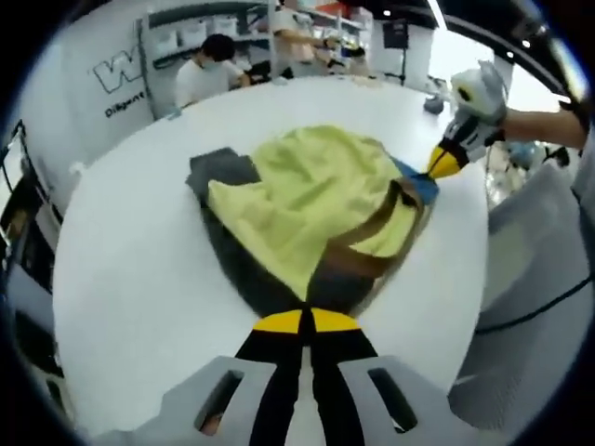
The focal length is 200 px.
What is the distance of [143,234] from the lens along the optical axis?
8.53 inches

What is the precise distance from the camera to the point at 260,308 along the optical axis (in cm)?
15.6

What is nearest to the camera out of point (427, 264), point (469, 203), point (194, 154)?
point (427, 264)

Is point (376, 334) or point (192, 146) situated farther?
point (192, 146)

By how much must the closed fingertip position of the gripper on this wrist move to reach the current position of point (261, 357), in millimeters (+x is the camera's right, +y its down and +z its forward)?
(-13, 1, -61)

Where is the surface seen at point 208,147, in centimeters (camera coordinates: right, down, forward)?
(-20.6, -17.0, 37.8)

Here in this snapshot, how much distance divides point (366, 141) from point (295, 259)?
0.239m

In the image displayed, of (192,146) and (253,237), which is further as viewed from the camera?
(192,146)

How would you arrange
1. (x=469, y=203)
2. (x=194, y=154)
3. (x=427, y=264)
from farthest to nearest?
(x=194, y=154) → (x=469, y=203) → (x=427, y=264)

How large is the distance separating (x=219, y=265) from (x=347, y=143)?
0.266 metres

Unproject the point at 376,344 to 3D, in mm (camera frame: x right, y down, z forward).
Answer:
(64, 102, 137)

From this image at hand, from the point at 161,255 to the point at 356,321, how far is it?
229 millimetres

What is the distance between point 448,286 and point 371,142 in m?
0.252

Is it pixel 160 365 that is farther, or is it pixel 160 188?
pixel 160 188

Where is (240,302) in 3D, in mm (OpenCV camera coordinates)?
(-57, 71, 165)

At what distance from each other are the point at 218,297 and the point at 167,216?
6.20 inches

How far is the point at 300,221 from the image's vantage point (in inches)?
8.36

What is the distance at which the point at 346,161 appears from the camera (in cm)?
30.0

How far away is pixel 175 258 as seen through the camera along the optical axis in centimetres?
19.4

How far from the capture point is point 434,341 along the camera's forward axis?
0.426 ft

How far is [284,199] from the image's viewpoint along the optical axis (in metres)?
0.243

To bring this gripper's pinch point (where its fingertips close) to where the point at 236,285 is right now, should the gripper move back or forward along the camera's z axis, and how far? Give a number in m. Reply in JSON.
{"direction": "forward", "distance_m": 0.051}

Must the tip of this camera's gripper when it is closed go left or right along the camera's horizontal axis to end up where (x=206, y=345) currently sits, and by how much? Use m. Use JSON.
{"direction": "left", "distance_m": 0.081}

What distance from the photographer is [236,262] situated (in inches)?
7.04

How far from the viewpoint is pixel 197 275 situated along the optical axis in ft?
0.597

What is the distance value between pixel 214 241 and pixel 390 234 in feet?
0.615

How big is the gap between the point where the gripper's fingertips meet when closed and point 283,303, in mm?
24
